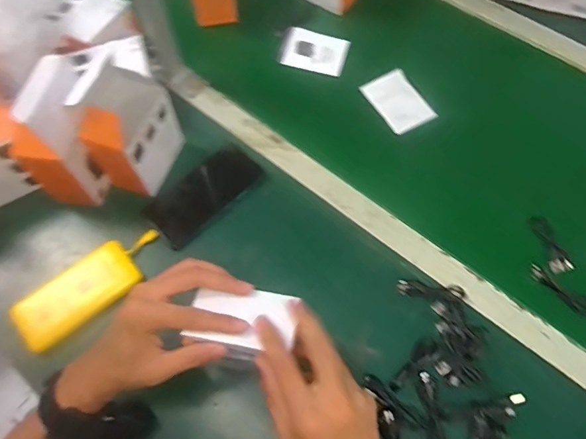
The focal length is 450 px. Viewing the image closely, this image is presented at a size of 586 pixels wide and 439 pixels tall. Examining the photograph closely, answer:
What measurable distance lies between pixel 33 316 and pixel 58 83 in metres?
0.26

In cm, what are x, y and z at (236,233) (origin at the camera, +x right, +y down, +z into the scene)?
(-7.1, 1.8, 57.4)

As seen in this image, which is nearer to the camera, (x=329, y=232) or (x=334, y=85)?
(x=329, y=232)

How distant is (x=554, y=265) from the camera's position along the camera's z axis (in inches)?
21.72

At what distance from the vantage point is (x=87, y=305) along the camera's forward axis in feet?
1.72

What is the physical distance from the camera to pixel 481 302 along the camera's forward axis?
1.719 feet

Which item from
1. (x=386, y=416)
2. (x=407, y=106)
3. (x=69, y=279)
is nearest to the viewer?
(x=386, y=416)

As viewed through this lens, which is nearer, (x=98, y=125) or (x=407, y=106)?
(x=98, y=125)

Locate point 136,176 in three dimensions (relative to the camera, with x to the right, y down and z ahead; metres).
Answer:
(-0.189, -0.052, 0.546)

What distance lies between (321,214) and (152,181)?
0.22 metres

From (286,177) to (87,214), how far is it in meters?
0.26

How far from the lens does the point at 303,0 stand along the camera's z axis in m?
0.75

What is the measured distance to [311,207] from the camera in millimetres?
579

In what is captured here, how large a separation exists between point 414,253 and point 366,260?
0.06 metres

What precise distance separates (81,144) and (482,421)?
1.732ft

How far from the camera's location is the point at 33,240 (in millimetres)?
568

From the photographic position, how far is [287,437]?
356mm

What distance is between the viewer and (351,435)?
34.9 centimetres

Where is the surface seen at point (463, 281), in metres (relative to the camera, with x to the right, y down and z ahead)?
(0.201, 0.074, 0.535)

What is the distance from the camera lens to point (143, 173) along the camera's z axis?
55.6 centimetres

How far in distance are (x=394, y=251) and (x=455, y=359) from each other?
0.14 meters

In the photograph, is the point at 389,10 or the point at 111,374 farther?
the point at 389,10

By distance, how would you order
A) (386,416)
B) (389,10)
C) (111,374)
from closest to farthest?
1. (111,374)
2. (386,416)
3. (389,10)
